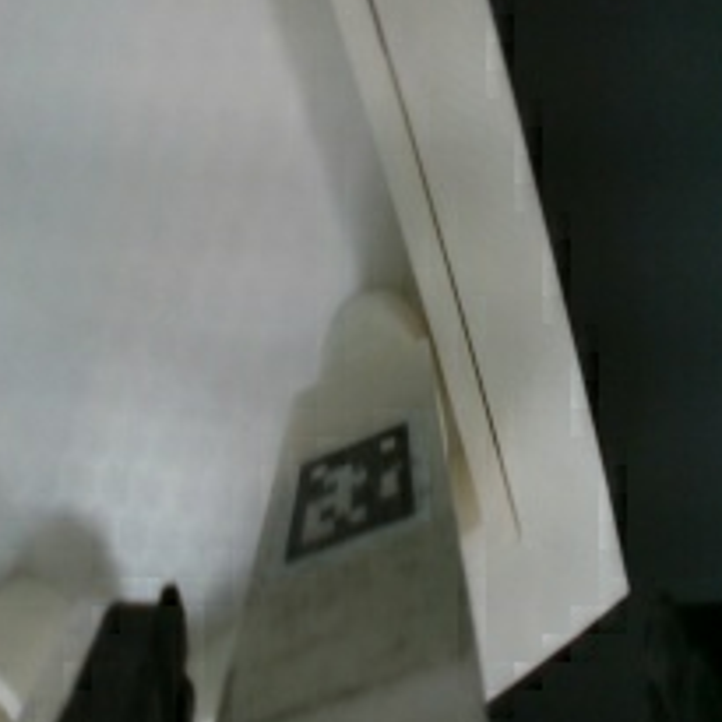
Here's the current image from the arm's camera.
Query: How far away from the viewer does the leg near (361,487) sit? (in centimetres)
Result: 9.2 cm
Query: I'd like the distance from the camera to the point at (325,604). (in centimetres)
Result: 7.6 cm
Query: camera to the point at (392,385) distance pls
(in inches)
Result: 4.5 in
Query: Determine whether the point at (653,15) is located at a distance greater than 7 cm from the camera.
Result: yep
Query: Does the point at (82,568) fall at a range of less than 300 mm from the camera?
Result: yep
